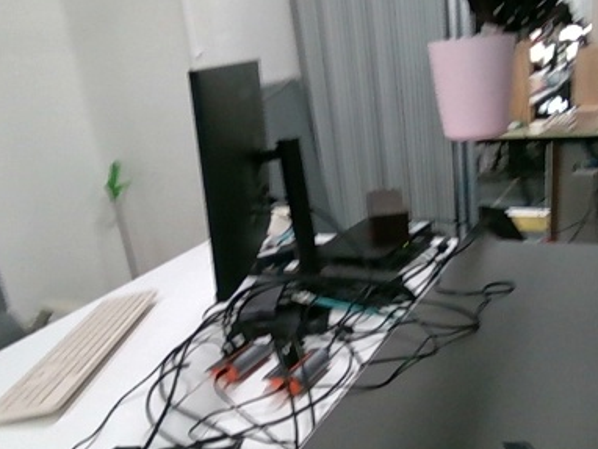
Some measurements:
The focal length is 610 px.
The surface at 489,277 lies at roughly 1.2 m from the camera.
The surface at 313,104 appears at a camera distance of 2.8 m.
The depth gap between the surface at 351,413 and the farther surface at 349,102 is 1.9 m.
